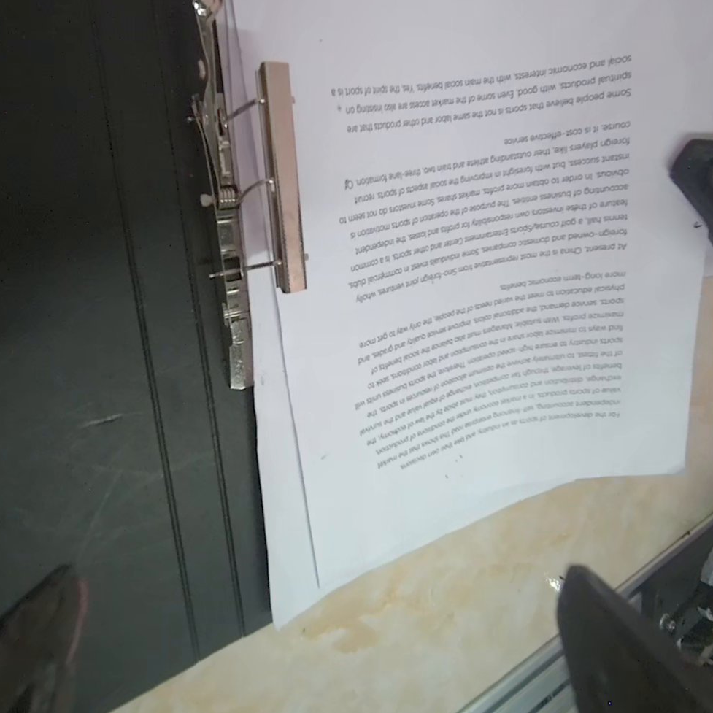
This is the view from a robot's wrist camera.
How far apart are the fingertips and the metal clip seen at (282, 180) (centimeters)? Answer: 11.2 cm
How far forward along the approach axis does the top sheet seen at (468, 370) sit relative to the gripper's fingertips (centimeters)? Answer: 14.6 cm
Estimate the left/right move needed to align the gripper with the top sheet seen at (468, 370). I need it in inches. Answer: 3.1 in to the right
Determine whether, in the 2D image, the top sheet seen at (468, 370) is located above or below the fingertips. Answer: above
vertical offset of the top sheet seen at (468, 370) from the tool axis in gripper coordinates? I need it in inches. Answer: 1.8 in down
